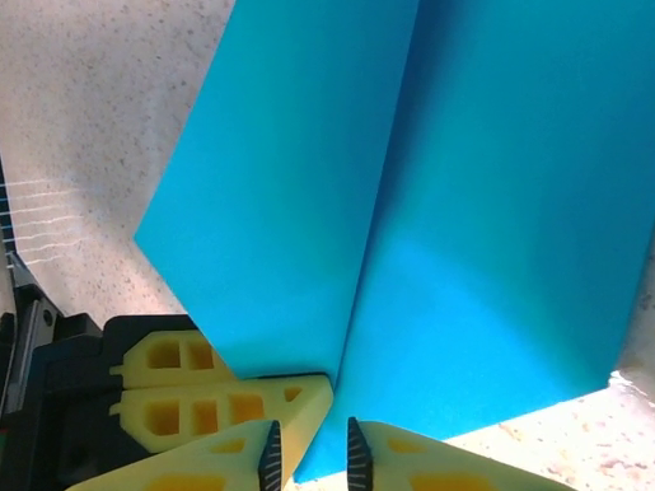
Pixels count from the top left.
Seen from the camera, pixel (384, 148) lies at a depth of thirteen centimetres.
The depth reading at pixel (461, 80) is eleven centimetres.
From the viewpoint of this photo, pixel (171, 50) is twenty-one centimetres away.
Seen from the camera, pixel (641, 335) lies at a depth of nine centimetres.
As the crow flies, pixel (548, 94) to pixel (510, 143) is one centimetre.
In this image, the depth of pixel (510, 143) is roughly eleven centimetres.
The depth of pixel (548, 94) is ten centimetres.
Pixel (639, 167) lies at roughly nine centimetres from the camera.
